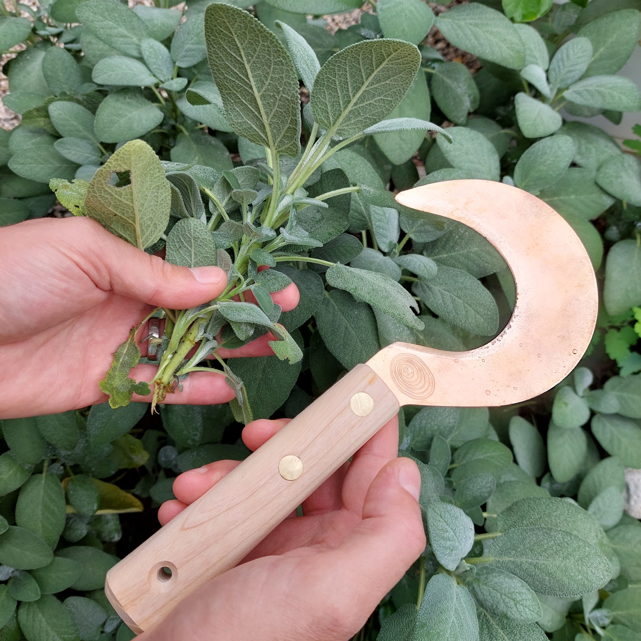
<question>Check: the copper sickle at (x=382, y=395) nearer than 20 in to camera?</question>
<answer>yep</answer>
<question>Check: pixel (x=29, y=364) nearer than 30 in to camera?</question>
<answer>yep</answer>
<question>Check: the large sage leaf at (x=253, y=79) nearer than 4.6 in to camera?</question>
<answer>nope</answer>
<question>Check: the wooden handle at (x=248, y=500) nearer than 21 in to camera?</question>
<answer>yep</answer>
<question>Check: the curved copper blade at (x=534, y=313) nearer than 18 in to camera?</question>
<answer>yep</answer>
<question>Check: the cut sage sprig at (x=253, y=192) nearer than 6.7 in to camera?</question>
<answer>nope</answer>
